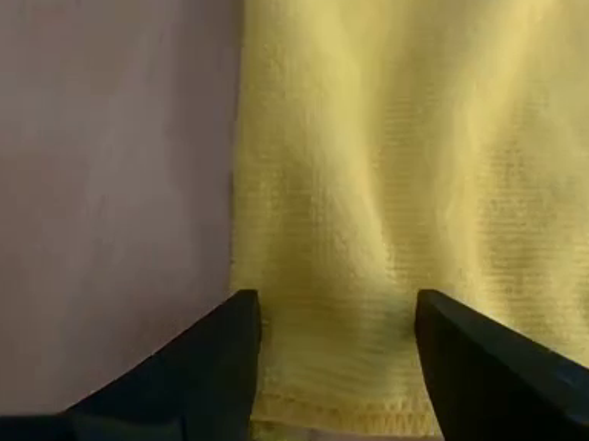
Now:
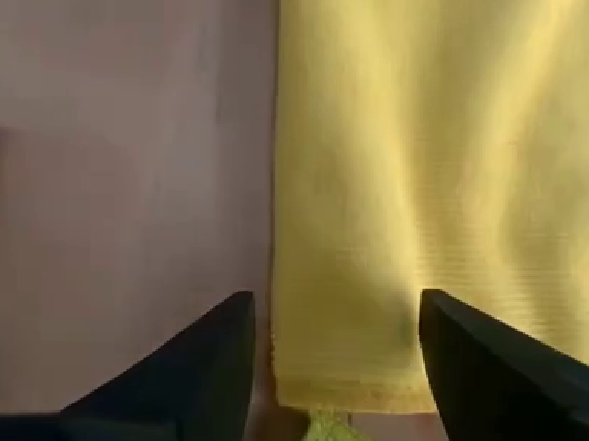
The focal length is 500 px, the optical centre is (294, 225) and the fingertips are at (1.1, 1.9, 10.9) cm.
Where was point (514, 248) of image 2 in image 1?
[490, 260]
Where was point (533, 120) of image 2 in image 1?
[507, 126]
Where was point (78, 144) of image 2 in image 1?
[16, 159]
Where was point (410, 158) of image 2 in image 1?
[377, 165]
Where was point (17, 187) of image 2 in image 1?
out of view
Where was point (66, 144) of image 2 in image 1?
[2, 160]
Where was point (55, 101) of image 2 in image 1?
out of view
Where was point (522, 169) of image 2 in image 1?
[497, 176]
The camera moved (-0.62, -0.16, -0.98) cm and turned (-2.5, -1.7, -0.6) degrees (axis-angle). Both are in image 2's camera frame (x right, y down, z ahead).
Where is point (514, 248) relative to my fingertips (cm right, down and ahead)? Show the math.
In image 1: (490, 260)
Lens distortion: small
Corrected for the turn = (490, 260) rotated by (2.5, 1.7, 0.6) degrees = (507, 241)
Parallax in x = 507 - 514 = -7 px, too small to triangulate
Depth ≈ 13.0 cm
Right of the camera = (x - centre x) · depth / focal length = (514 - 294) · 13.0 / 500 = 5.7 cm
Down from the camera = (y - centre y) · depth / focal length = (248 - 225) · 13.0 / 500 = 0.6 cm
From the fingertips = (right, down, depth) - fingertips = (5.7, 0.6, 13.0) - (1.1, 1.9, 10.9) = (4.6, -1.3, 2.1) cm
If I closed now, would that point be between the fingertips? no
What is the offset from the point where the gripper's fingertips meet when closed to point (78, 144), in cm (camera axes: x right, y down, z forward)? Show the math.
In image 1: (16, 159)
Lens distortion: small
Corrected for the turn = (16, 159) rotated by (2.5, 1.7, 0.6) degrees = (34, 135)
Parallax in x = 34 - 78 = -44 px
Pixels from centre = 34 - 294 = -260 px
Depth = (focal length · move right - pixels from centre · move ahead) / parallax = (500 · (-0.62) - (-260) · (-0.98)) / (-44) = (-310 - 254.8) / (-44) = -564.8 / (-44) = 12.8 cm
Right of the camera = (x - centre x) · depth / focal length = (78 - 294) · 12.8 / 500 = -5.5 cm
Down from the camera = (y - centre y) · depth / focal length = (144 - 225) · 12.8 / 500 = -2.1 cm
From the fingertips = (right, down, depth) - fingertips = (-5.5, -2.1, 12.8) - (1.1, 1.9, 10.9) = (-6.6, -4.0, 1.9) cm
If I closed now, would that point be between the fingertips? no
